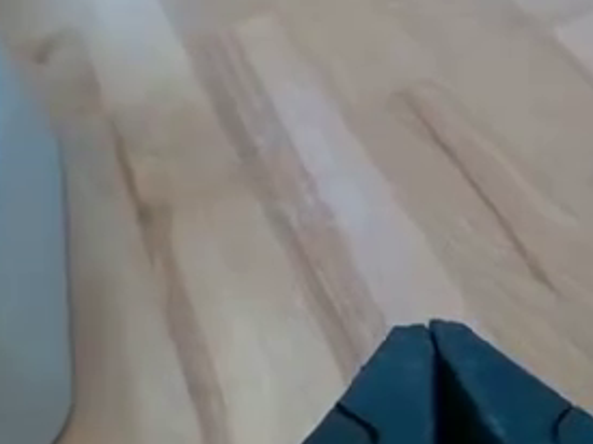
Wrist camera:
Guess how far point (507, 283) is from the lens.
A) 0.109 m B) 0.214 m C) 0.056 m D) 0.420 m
B)
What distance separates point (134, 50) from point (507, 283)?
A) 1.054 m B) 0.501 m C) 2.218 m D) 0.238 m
D)
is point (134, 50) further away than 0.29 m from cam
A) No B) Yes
B)
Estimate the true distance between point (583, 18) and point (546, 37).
0.018 m
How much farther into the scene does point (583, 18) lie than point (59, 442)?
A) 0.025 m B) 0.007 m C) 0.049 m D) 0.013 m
C)
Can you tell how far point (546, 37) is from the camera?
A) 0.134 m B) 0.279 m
B)
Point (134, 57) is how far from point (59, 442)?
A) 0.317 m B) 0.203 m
B)
